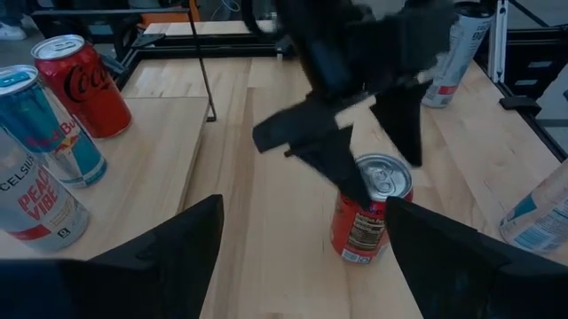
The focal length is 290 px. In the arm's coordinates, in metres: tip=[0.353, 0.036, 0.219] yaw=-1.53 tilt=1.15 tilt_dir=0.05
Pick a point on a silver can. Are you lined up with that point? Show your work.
Silver can: at (468, 30)
Where the gripper would land if lowered straight down: below the image
Offset right in the image: about 0.242 m
Offset up in the image: about 0.347 m
Image right, in the arm's axes = (cos(yaw), sin(yaw)) = (cos(-1.53), sin(-1.53)) = (0.041, -0.999)
Image up, in the arm's axes = (-sin(yaw), cos(yaw)) = (0.999, 0.041)
Move = offset right * image right + offset up * image up = 0.242 * (0.041, -0.999) + 0.347 * (0.999, 0.041) = (0.357, -0.228) m
Target = tip + move = (0.353, 0.036) + (0.357, -0.228) = (0.710, -0.192) m
Length of the move = sqrt(0.357^2 + (-0.228)^2) = 0.424 m
Lined up (within 0.02 m)? 0.424 >= 0.02, so no
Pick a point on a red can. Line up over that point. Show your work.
Red can: at (74, 73)
Where the gripper would land if lowered straight down: below the image
Offset right in the image: about -0.254 m
Offset up in the image: about 0.240 m
Image right, in the arm's axes = (cos(yaw), sin(yaw)) = (cos(-1.53), sin(-1.53)) = (0.041, -0.999)
Image up, in the arm's axes = (-sin(yaw), cos(yaw)) = (0.999, 0.041)
Move = offset right * image right + offset up * image up = -0.254 * (0.041, -0.999) + 0.240 * (0.999, 0.041) = (0.229, 0.264) m
Target = tip + move = (0.353, 0.036) + (0.229, 0.264) = (0.582, 0.300) m
Length of the move = sqrt(0.229^2 + 0.264^2) = 0.349 m
Lined up already (within 0.02 m)? 0.349 >= 0.02, so no
